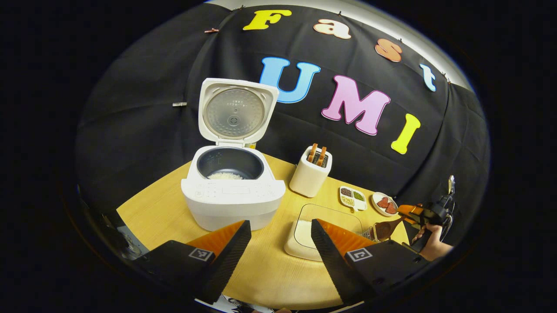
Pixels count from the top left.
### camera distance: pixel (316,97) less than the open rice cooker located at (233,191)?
No

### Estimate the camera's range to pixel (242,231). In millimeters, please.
121 millimeters

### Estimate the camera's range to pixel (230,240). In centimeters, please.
10 centimeters

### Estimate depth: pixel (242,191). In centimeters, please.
25 centimeters

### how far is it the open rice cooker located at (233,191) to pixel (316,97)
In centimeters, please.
65 centimeters

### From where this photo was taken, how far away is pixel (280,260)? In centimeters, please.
28 centimeters

